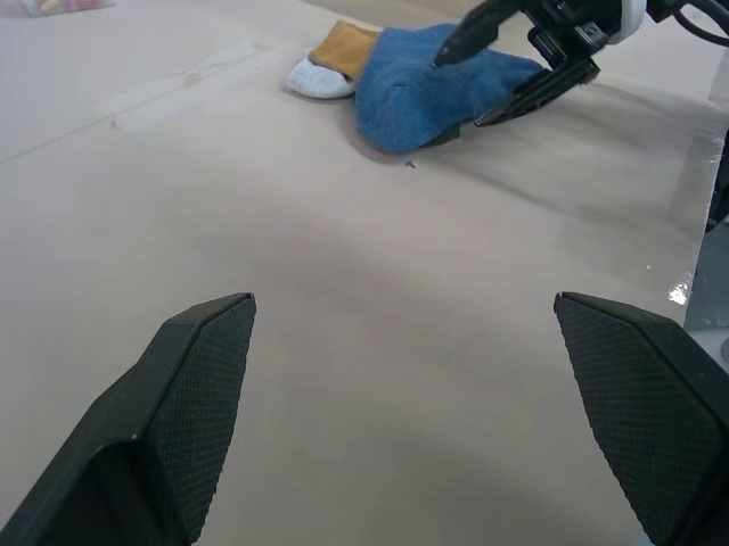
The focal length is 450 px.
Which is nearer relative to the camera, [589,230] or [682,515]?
[682,515]

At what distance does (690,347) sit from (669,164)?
0.302m

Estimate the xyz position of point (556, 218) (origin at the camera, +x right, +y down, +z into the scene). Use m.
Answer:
(0.112, -0.033, 0.263)

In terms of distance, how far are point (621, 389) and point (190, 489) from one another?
0.072 metres

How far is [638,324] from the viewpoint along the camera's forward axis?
0.074 meters

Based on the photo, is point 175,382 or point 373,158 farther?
point 373,158

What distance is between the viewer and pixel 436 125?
0.296 meters

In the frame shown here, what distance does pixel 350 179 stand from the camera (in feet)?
0.910

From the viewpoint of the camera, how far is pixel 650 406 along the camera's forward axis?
69mm

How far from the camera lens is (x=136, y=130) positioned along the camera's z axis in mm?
305

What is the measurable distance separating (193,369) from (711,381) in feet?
0.248

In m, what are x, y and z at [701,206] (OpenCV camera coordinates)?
(0.211, -0.043, 0.278)

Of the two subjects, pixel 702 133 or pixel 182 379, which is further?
pixel 702 133

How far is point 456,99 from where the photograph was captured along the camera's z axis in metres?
0.303

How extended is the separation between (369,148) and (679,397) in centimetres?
26.4

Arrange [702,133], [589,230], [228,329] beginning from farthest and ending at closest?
[702,133]
[589,230]
[228,329]

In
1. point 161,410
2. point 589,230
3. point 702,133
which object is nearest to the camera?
point 161,410

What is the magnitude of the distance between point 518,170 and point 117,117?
0.919 ft

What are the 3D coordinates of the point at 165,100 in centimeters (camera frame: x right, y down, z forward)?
(-15.0, -13.1, 33.4)

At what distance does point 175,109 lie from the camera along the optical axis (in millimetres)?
326

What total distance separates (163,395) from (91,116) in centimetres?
33.0

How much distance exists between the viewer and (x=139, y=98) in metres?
0.335

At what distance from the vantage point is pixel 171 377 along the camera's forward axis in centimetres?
6.4
